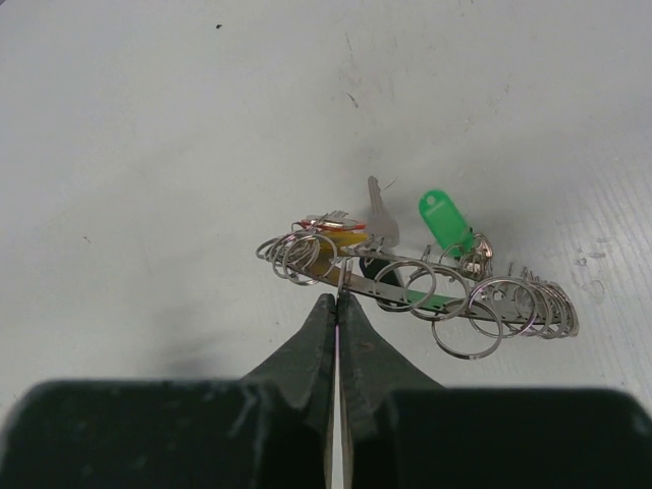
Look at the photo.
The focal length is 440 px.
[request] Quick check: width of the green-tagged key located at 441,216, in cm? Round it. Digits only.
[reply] 2
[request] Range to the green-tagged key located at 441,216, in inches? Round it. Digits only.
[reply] 11
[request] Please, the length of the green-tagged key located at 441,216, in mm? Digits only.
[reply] 48
